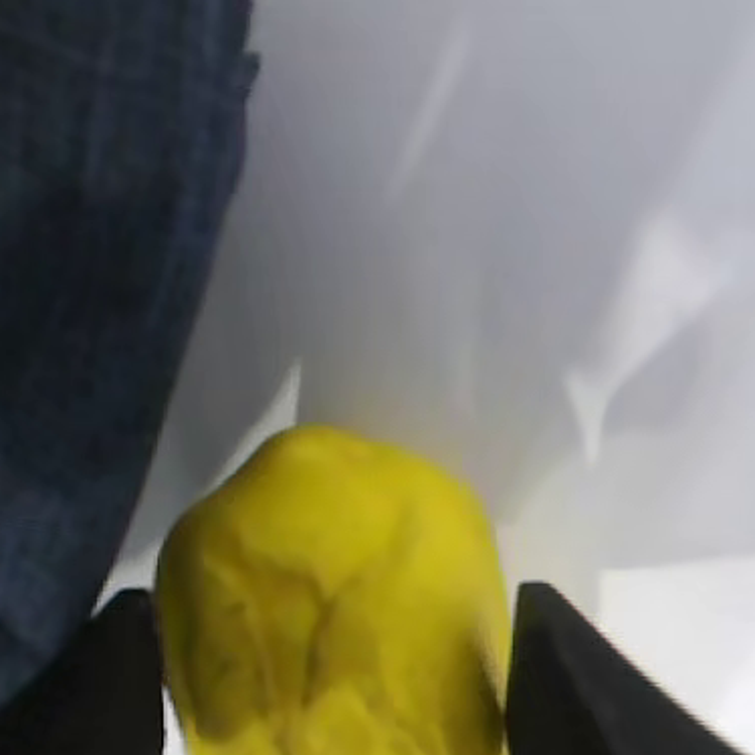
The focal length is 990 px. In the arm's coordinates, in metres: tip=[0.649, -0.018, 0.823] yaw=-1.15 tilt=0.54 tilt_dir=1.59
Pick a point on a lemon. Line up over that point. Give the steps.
Lemon: pixel (334, 687)
Where the gripper would land: (328, 654)
Gap right in the picture ≈ 0.004 m
Gap up in the picture ≈ -0.002 m
Picture right, in the arm's axes = (cos(yaw), sin(yaw)) = (cos(-1.15), sin(-1.15)) = (0.408, -0.913)
Picture up, in the arm's axes = (-sin(yaw), cos(yaw)) = (0.913, 0.408)
Move = gap right × picture right + gap up × picture up = 0.004 × (0.408, -0.913) + (-0.002) × (0.913, 0.408) = (0.000, -0.004) m
Goal = tip + move = (0.649, -0.018) + (0.000, -0.004) = (0.649, -0.022) m
Length of the move = √(0.000² + (-0.004)²) = 0.004 m
Already lined up (within 0.02 m)? 0.004 < 0.02, so yes
